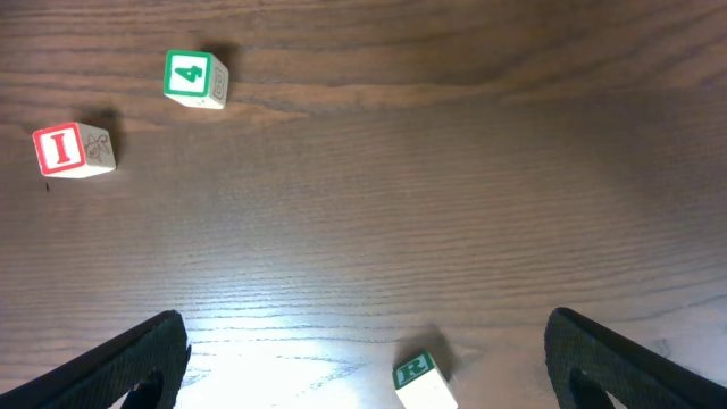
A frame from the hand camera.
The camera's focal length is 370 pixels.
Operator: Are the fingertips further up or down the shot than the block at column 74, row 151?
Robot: down
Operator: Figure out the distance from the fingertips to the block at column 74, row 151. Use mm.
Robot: 241
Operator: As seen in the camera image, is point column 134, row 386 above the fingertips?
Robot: no
